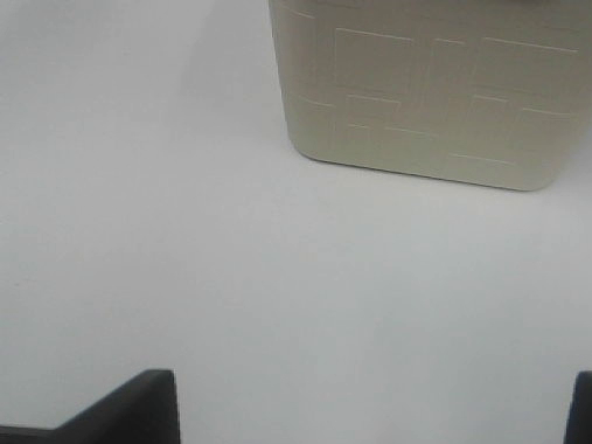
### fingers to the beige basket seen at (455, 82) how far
29.0cm

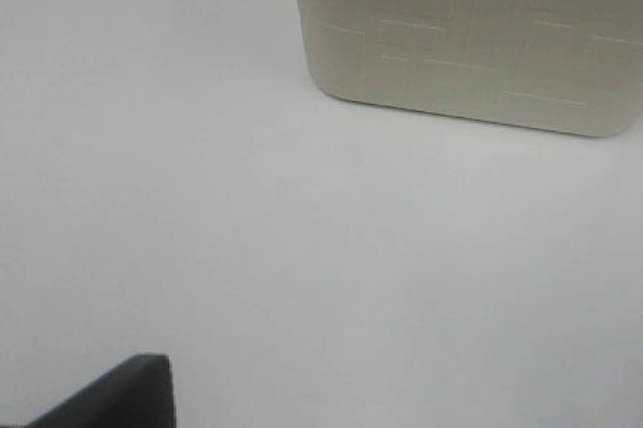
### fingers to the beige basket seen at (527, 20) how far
29.6cm

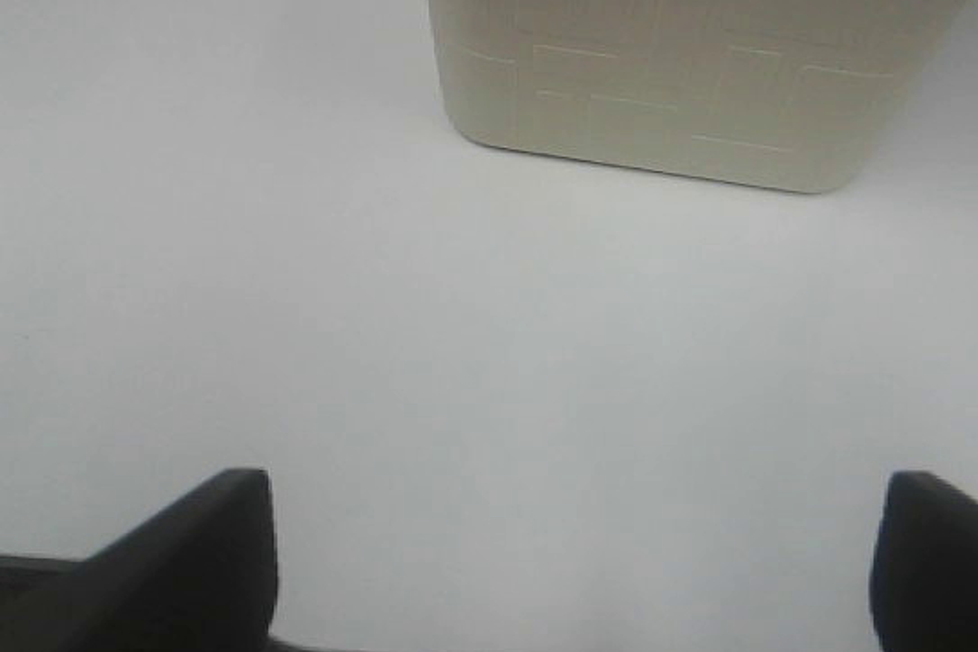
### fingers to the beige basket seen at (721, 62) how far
30.2cm

